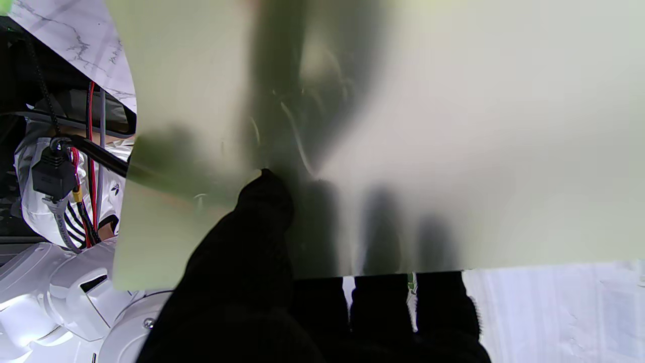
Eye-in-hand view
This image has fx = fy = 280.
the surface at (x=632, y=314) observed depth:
39.8 centimeters.
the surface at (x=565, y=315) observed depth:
48.2 centimeters.
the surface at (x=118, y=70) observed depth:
33.4 centimeters.
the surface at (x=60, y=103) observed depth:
90.1 centimeters.
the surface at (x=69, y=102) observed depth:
90.3 centimeters.
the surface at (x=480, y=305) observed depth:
63.1 centimeters.
